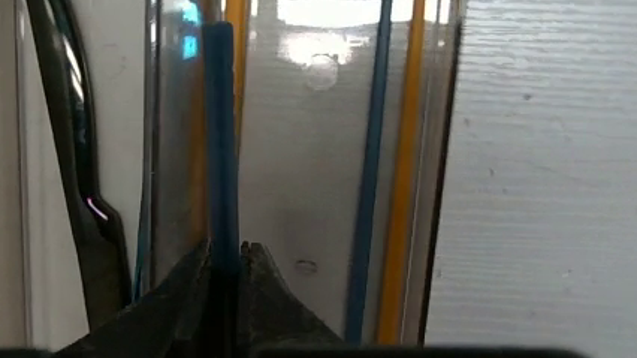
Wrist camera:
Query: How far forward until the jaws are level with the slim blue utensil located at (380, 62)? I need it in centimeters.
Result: 7.8cm.
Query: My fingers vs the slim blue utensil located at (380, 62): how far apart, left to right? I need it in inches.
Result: Right: 1.9in.
